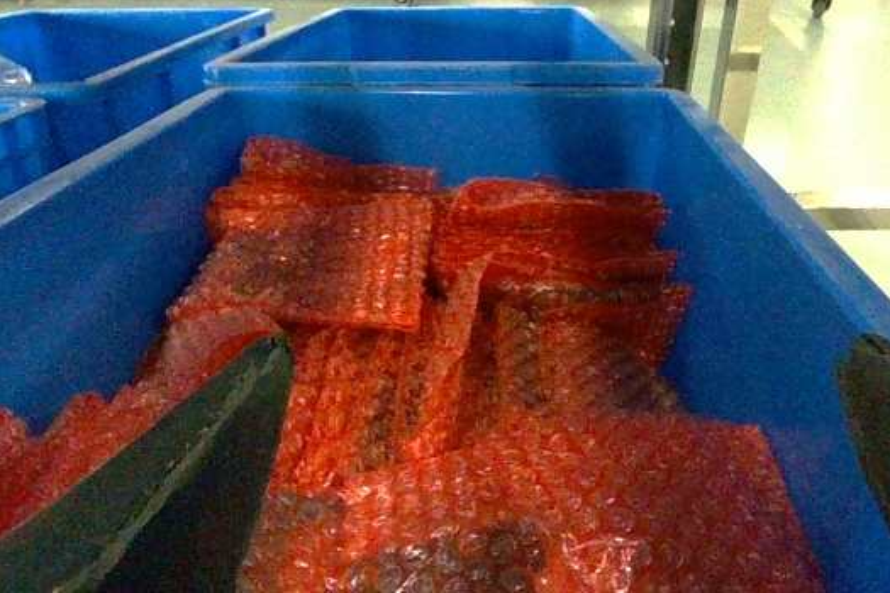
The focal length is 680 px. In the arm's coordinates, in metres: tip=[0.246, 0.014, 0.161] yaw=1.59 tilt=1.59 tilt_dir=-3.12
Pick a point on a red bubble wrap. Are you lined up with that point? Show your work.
Red bubble wrap: pixel (455, 341)
Spot straight below the gripper: below the image
Error right in the image ~ -0.033 m
Error up in the image ~ 0.179 m
Image right, in the arm's axes = (cos(yaw), sin(yaw)) = (cos(1.59), sin(1.59)) = (-0.019, 1.000)
Image up, in the arm's axes = (-sin(yaw), cos(yaw)) = (-1.000, -0.019)
Move = error right * image right + error up * image up = -0.033 * (-0.019, 1.000) + 0.179 * (-1.000, -0.019) = (-0.178, -0.036) m
New position = tip + move = (0.246, 0.014) + (-0.178, -0.036) = (0.068, -0.022) m
Length of the move = sqrt((-0.178)**2 + (-0.036)**2) = 0.182 m
Lined up (within 0.02 m)? 0.182 >= 0.02, so no
